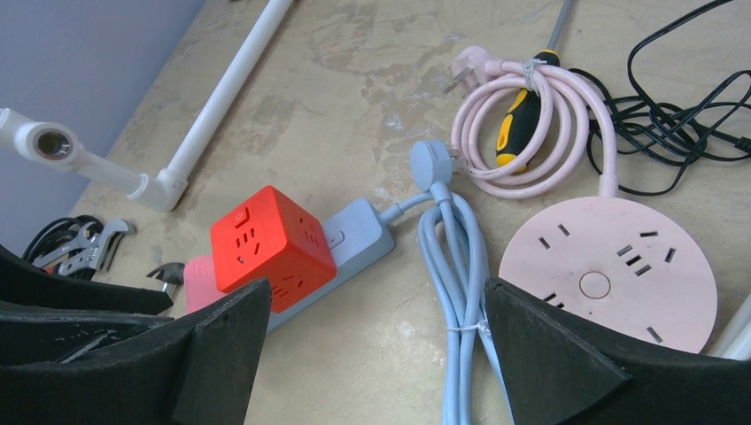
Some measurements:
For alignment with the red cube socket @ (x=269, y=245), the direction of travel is left.
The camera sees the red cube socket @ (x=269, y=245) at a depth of 0.24 m.
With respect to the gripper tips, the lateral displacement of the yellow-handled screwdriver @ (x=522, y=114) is 0.10 m right.
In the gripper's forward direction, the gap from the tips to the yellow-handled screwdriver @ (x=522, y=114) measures 0.15 m.
